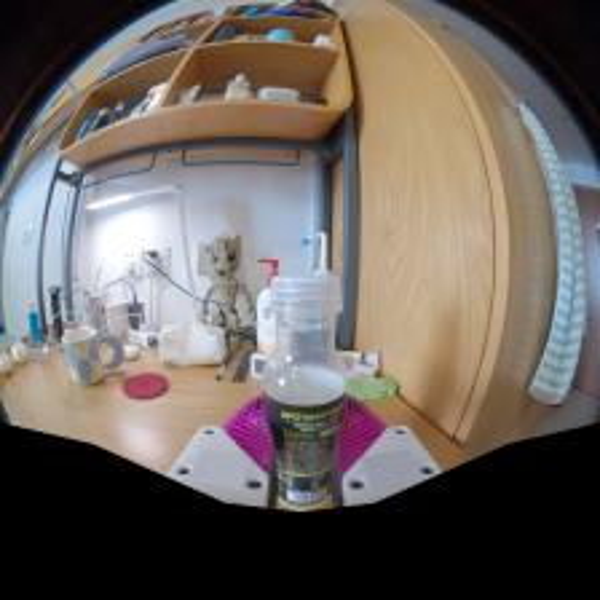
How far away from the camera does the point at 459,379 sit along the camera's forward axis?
215 mm

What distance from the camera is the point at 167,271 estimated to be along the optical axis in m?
0.590

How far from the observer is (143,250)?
561 millimetres

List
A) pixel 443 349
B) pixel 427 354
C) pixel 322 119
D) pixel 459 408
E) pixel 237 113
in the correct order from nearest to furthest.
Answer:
1. pixel 459 408
2. pixel 443 349
3. pixel 427 354
4. pixel 237 113
5. pixel 322 119

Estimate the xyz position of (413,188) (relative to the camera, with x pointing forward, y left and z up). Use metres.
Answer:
(0.286, -0.164, 0.161)

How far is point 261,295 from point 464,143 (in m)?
0.416

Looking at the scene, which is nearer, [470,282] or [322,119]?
[470,282]

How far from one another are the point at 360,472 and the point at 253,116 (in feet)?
1.829

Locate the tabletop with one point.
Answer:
(108,416)

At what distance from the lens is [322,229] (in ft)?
2.032

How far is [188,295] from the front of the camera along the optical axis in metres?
0.615

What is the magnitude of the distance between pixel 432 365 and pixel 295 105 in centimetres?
51.1

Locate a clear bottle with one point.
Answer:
(306, 403)

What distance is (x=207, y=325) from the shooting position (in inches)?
17.74

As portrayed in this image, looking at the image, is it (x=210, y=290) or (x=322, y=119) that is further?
(x=210, y=290)

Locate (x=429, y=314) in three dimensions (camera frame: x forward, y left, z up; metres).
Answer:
(0.276, -0.170, -0.021)

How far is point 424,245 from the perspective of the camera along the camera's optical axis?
0.921 feet

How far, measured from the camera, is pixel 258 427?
0.322 feet

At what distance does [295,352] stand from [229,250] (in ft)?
1.352
